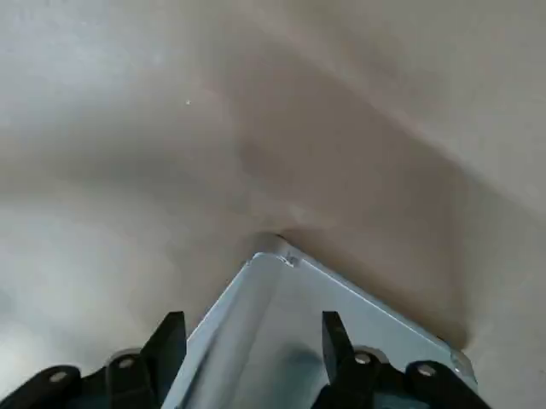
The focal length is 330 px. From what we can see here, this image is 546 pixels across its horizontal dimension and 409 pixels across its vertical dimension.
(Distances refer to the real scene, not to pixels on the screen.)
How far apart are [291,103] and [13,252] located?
30.1cm

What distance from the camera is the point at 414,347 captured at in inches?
7.52

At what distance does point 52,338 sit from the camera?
374mm

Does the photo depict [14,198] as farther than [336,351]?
Yes

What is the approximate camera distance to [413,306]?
212mm

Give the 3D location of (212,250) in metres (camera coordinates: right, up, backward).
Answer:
(-0.043, -0.031, -0.233)

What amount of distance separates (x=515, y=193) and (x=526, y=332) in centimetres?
9.9

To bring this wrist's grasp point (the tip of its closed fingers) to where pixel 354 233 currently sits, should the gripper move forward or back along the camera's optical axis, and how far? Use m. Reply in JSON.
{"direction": "forward", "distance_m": 0.040}

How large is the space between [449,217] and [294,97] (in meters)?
0.103

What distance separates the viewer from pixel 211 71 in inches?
6.62

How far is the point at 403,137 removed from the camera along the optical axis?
0.526ft

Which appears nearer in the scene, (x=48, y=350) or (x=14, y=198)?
(x=14, y=198)

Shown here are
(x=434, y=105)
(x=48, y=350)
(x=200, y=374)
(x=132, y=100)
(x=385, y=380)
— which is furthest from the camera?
(x=48, y=350)

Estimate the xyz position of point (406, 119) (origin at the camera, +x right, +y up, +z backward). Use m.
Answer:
(0.063, 0.041, -0.156)

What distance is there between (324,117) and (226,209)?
3.39 inches

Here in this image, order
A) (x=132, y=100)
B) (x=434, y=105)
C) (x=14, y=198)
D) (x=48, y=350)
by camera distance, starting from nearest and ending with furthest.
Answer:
(x=434, y=105) < (x=132, y=100) < (x=14, y=198) < (x=48, y=350)

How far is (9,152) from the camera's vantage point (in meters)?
0.238

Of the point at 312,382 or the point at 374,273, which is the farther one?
the point at 374,273

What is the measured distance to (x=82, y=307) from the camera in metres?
0.321

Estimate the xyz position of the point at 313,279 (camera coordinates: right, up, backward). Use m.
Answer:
(0.021, -0.039, -0.173)

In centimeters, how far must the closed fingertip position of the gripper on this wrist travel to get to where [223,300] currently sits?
1.8

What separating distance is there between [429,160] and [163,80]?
14.5 cm

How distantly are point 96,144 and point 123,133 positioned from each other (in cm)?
2.5

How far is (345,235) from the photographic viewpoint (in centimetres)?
19.8

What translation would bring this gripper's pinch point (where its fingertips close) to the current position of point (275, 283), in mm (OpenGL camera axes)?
(9, 18, 0)

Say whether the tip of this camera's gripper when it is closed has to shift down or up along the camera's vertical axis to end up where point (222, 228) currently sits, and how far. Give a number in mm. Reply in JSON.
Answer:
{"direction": "up", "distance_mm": 39}

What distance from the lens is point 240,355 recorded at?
124mm
